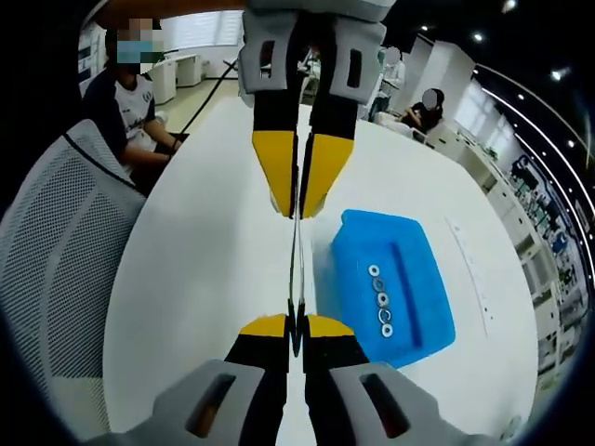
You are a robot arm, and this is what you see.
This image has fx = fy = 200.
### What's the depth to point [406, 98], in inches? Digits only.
114.4

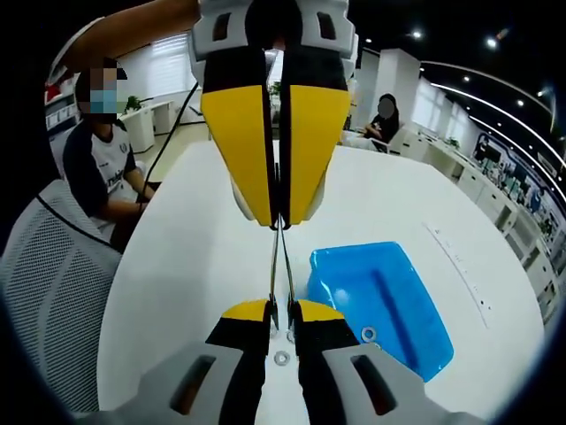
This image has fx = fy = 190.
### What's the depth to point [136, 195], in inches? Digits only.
24.8

